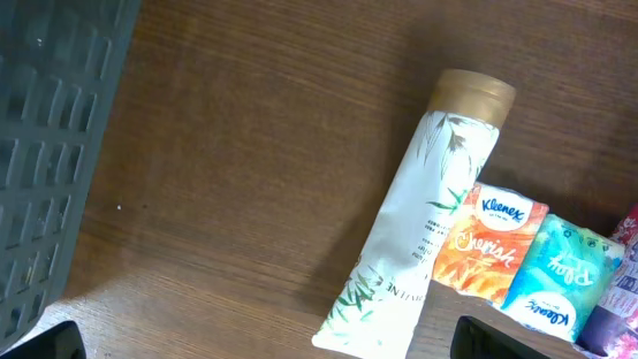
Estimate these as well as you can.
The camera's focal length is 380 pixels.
If I'm looking into the lens and want the teal pack moved next to the smooth brown-capped tube, do I move it to my left or right?
right

Suppose the teal pack gets packed so it sits right over the smooth brown-capped tube. In the photo, does the teal pack move left or right?
left

Moving the grey basket at x=12, y=63 away from the photo's centre by pulling: which side is the puller on, right or left?
left

If a marble started at the grey basket at x=12, y=63 and rolled straight toward the right edge of the photo, would it cross the photo's centre line?
yes

